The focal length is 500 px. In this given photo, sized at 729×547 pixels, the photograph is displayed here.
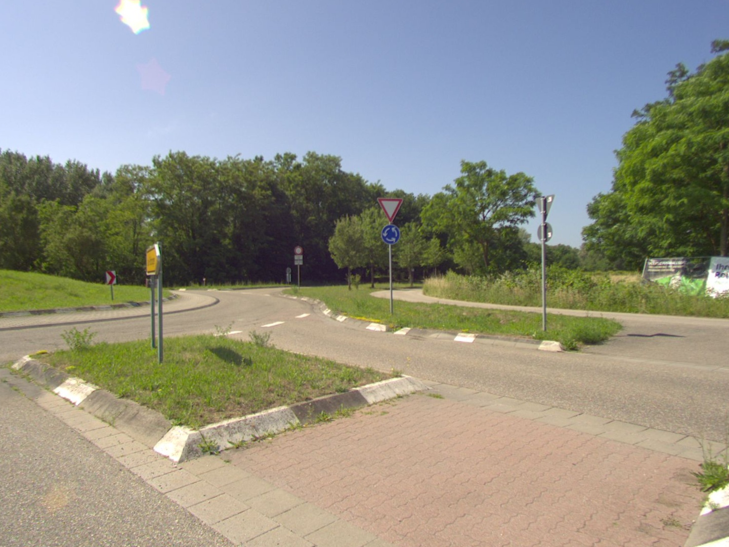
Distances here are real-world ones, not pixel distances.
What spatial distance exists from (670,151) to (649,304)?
6327 millimetres

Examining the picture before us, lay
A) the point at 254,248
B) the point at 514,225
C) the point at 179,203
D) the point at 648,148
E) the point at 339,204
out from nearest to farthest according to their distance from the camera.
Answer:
the point at 648,148, the point at 514,225, the point at 179,203, the point at 254,248, the point at 339,204

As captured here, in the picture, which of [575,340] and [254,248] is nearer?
[575,340]

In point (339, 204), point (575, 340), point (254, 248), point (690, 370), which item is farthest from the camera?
point (339, 204)

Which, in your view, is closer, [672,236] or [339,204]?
[672,236]

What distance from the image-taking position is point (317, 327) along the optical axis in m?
15.2

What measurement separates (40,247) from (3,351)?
45818mm

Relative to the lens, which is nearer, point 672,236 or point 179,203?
point 672,236

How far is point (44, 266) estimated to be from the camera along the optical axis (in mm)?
45588

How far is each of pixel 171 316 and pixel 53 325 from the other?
15.1 ft

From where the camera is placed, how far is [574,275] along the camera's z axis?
2152 centimetres

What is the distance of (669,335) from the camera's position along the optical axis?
35.9ft

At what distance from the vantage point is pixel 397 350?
9.94 m

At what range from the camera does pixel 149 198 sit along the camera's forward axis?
4905cm

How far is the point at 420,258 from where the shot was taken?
2609 inches

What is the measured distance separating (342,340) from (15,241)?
4428cm

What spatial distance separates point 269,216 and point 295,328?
43058 millimetres

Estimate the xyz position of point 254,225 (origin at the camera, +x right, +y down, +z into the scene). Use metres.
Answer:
(-13.63, -5.69, 61.37)

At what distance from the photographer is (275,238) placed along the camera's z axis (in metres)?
59.4

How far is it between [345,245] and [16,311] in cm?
2916

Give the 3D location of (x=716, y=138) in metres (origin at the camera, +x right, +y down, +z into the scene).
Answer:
(10.82, -4.07, 16.62)

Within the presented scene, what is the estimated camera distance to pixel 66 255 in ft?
134

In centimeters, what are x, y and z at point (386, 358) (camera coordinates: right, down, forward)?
(37, 148, 915)
